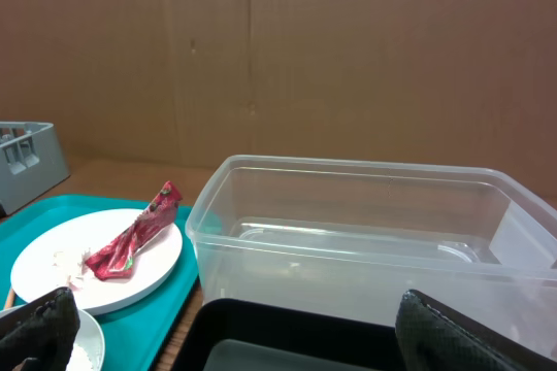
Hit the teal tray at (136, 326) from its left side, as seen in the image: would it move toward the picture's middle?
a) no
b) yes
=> b
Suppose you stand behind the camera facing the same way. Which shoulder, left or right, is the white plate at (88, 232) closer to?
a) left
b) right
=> a
